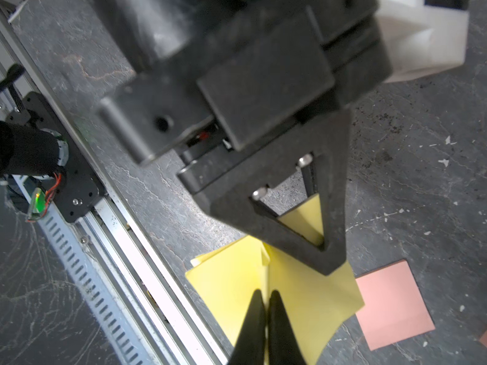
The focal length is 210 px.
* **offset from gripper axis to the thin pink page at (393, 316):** Right: 15 cm; down: 15 cm.
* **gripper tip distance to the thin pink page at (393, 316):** 23 cm.
